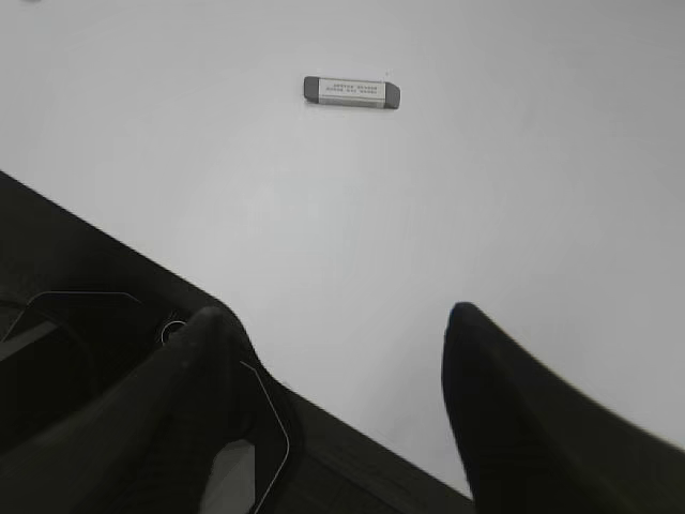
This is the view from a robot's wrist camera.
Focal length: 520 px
For this image, determine the depth of the spot at pixel <614, 161>. Answer in cm.
Answer: 35.1 centimetres
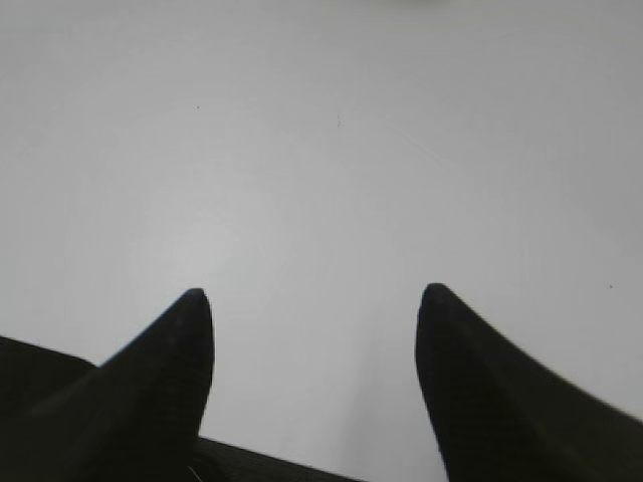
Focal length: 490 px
For this image, determine the depth of the spot at pixel <429, 366>. Answer in cm.
Answer: 11.2 centimetres
